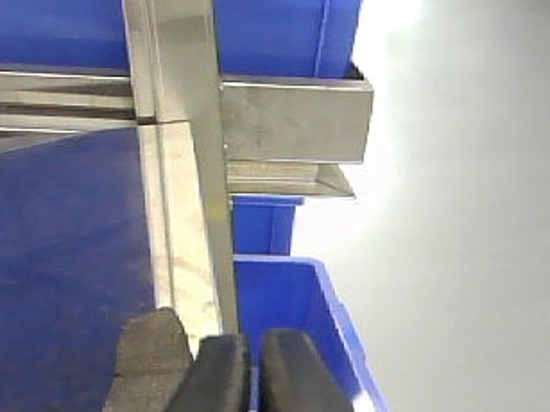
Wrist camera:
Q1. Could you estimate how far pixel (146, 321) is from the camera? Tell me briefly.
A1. The camera is separated from pixel (146, 321) by 0.398 m.

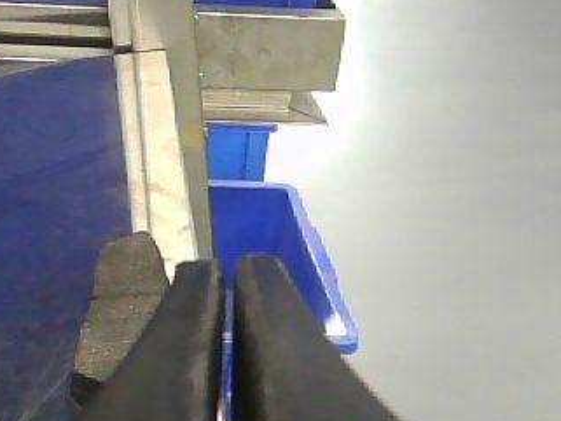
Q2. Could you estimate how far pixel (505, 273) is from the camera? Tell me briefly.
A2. The camera is separated from pixel (505, 273) by 1.752 m.

